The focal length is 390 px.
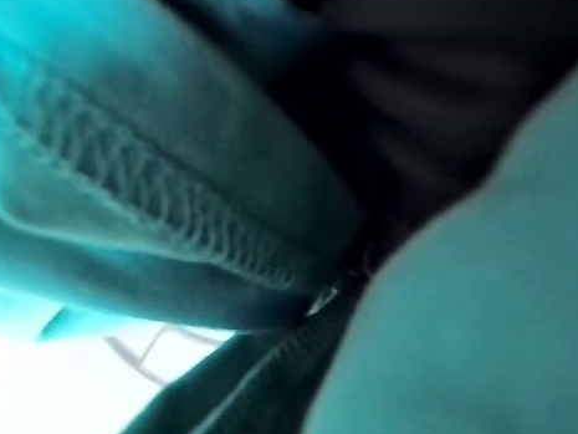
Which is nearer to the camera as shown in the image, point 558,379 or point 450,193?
point 558,379

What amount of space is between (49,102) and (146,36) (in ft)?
0.064

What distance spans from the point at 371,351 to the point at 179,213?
0.130 feet

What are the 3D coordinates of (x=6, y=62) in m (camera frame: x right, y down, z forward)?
(-0.045, -0.025, 0.058)

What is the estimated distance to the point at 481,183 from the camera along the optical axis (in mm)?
67

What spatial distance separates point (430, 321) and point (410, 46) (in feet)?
0.141

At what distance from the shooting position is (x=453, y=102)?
6.5cm

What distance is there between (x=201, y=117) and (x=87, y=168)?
0.071ft

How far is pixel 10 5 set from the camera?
5.7cm

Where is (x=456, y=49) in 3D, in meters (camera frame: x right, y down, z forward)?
(0.026, -0.026, 0.062)

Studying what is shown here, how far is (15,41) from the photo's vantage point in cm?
5.8

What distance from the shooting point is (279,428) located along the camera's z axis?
6.8 cm

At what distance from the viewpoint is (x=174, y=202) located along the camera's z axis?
0.227 ft

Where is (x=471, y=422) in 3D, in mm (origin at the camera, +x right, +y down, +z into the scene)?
(23, 26, 51)

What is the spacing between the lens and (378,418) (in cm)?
5.3

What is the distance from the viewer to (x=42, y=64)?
0.197ft

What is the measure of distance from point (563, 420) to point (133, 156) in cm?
7.2

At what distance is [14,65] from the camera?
0.193 ft
